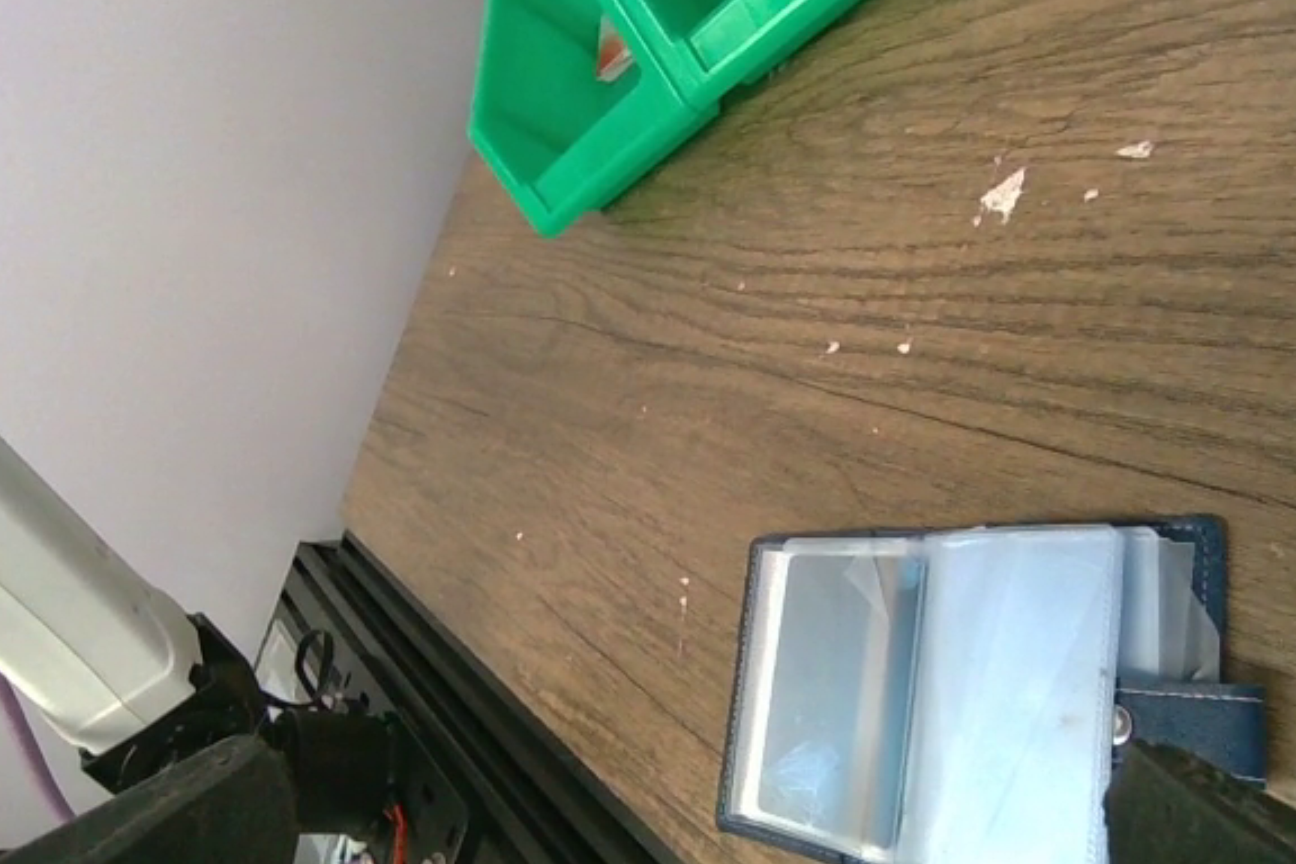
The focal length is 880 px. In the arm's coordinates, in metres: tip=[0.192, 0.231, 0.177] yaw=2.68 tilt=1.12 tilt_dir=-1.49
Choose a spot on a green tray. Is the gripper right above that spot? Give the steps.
Green tray: pixel (563, 167)
Where the gripper would land: (1237, 845)
Error right in the picture ≈ -0.219 m
Error up in the picture ≈ 0.323 m
Picture right, in the arm's axes = (cos(yaw), sin(yaw)) = (cos(2.68), sin(2.68)) = (-0.895, 0.445)
Picture up, in the arm's axes = (-sin(yaw), cos(yaw)) = (-0.445, -0.895)
Move = error right · picture right + error up · picture up = -0.219 · (-0.895, 0.445) + 0.323 · (-0.445, -0.895) = (0.052, -0.387) m
New position = tip + move = (0.192, 0.231) + (0.052, -0.387) = (0.244, -0.156) m
Length of the move = √(0.052² + (-0.387)²) = 0.390 m
Lined up (within 0.02 m)? 0.390 ≥ 0.02, so no
